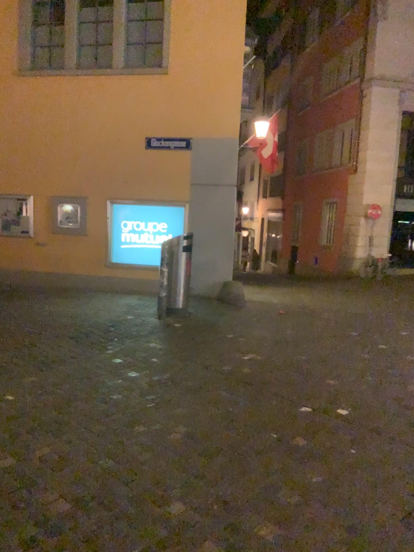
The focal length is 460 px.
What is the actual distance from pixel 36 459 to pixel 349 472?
6.19ft

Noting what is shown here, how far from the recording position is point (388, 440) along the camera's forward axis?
3236 millimetres

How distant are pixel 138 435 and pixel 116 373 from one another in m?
1.29

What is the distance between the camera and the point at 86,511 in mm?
2332

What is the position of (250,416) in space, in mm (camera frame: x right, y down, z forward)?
(336, 1118, 3525)

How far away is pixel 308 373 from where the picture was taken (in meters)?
4.56

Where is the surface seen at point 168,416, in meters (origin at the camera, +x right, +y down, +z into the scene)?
(-0.29, 1.10, 3.46)

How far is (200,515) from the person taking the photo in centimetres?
233

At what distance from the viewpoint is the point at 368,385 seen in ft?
14.1

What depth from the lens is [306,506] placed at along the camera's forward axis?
2.42 m

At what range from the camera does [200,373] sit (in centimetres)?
447

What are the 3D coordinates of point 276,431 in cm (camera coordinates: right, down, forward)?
(50, 115, 328)

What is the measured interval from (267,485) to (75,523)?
3.44 ft

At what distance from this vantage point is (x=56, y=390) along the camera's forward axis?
12.7ft

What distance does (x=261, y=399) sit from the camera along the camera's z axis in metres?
3.87
